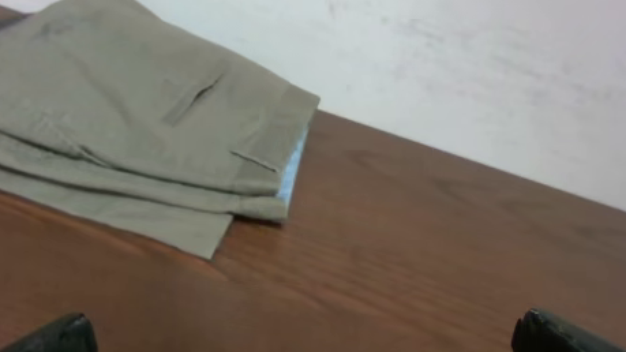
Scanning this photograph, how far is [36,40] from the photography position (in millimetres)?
397

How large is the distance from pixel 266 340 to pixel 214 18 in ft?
1.36

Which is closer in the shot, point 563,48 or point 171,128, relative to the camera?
point 171,128

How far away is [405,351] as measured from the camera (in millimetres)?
313

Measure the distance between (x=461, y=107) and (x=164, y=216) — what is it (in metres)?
0.41

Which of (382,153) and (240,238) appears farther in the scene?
(382,153)

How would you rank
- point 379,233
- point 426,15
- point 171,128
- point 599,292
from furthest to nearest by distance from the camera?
point 426,15
point 599,292
point 379,233
point 171,128

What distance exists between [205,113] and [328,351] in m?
0.24

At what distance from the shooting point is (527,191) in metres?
0.60

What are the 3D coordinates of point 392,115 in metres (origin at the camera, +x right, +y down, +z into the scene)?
(0.106, -0.082, 0.599)

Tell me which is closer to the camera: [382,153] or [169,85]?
[169,85]

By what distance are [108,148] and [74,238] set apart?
83 mm

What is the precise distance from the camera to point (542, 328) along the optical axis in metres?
0.09

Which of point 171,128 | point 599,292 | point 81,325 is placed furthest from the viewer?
point 599,292

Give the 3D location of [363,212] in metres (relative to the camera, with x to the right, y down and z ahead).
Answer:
(0.049, 0.036, 0.439)

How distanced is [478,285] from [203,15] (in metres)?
0.44

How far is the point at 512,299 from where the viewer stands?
15.64 inches

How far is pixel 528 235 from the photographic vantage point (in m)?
0.50

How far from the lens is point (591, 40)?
20.80 inches

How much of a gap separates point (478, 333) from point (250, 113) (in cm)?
28.5

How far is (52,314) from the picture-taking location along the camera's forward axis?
25.3cm

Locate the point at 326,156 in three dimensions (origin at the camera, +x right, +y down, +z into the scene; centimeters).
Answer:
(1.5, -2.3, 50.8)

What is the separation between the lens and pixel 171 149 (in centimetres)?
37.4
